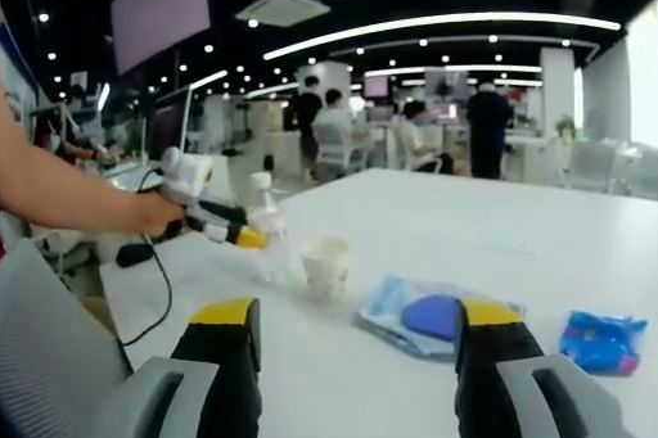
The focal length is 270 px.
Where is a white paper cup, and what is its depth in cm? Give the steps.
Location: (327, 253)
Edge pixels: (305, 268), (346, 268)
Apparent size = 346 - 305 = 41 px
True size ≈ 5.6 cm
Depth = focal length × true size / apparent size = 270 × 5.6 / 41 = 36.9 cm
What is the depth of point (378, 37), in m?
5.024
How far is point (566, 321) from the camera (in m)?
0.251
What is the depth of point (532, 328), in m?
0.263
